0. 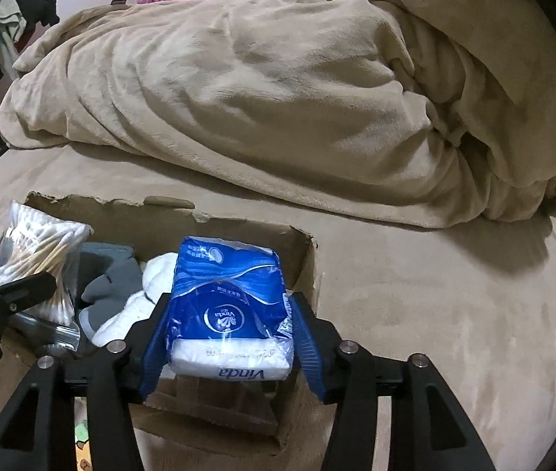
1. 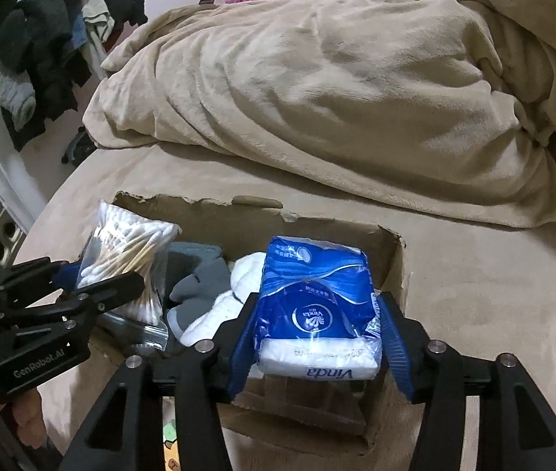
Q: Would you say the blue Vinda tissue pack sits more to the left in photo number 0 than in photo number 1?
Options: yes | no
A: yes
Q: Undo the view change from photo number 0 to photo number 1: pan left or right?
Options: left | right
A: right
